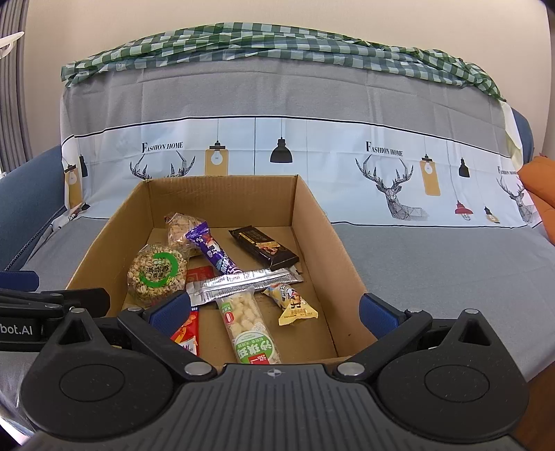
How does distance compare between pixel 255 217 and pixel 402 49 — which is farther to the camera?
pixel 402 49

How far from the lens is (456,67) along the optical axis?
2.041 feet

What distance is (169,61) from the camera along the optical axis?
54.0cm

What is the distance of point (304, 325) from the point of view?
302mm

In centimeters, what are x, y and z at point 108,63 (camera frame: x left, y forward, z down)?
(46.6, 49.1, -47.4)

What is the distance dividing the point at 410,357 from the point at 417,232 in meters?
0.572

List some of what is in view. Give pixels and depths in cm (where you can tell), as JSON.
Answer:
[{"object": "silver sachet", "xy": [242, 281], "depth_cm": 34.0}, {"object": "red packet", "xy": [187, 329]}, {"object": "open cardboard box", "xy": [322, 243], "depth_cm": 32.7}, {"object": "green label", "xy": [157, 273], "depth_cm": 30.9}, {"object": "small yellow packet", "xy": [293, 300], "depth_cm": 26.8}, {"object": "dark bar", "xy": [263, 248], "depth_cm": 39.6}]

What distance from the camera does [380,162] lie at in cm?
66.4

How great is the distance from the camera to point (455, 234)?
54.3 centimetres

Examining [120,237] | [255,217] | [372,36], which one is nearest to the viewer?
[120,237]

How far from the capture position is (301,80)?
612 mm

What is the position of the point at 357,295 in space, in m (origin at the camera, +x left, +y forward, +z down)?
(-0.075, 0.226, 0.057)

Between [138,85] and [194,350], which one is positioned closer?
[194,350]

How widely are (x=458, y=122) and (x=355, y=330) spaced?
2.840 feet

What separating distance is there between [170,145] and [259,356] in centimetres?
58.4

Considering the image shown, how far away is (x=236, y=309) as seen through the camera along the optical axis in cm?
28.2

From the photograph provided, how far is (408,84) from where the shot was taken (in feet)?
2.093

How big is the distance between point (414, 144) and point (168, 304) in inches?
31.17
